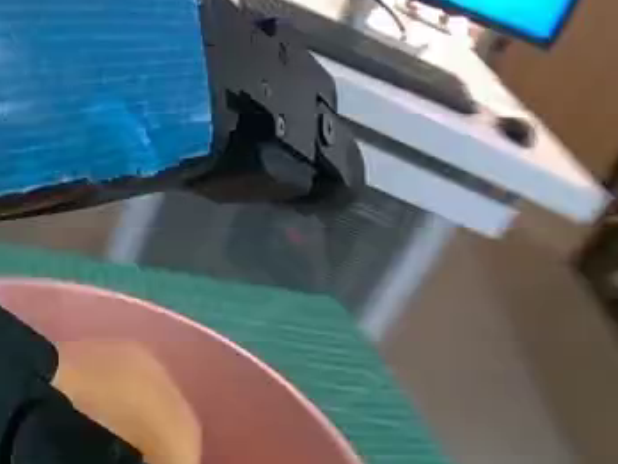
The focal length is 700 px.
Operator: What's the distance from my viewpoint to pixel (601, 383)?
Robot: roughly 256.7 cm
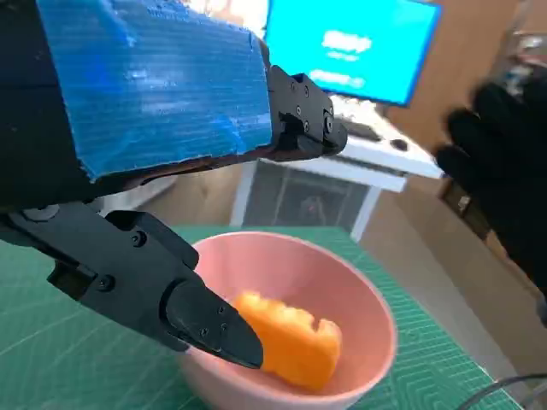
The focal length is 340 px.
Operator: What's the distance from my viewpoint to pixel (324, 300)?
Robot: roughly 36.9 cm
